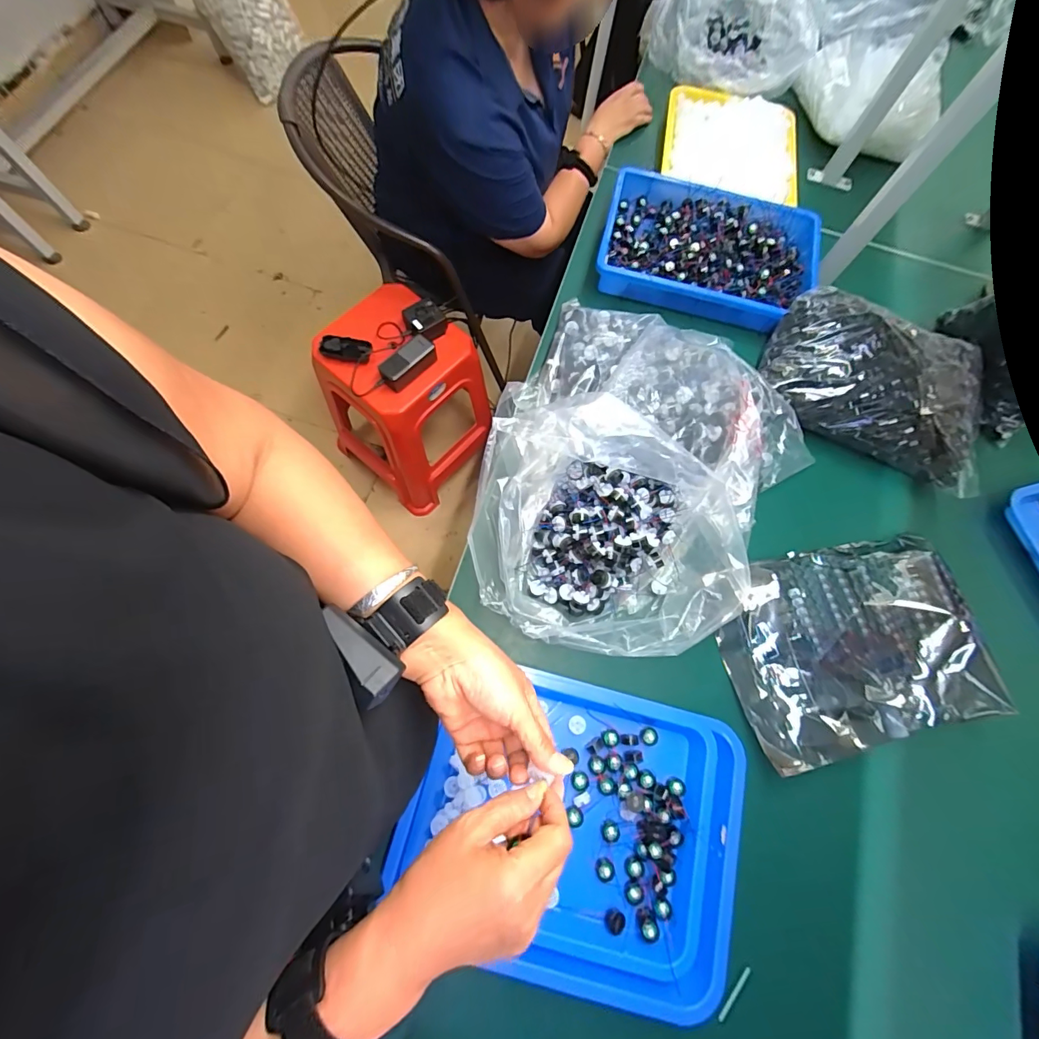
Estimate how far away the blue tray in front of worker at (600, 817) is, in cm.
51.0
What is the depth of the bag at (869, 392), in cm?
70.2
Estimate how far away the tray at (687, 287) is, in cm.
78.3
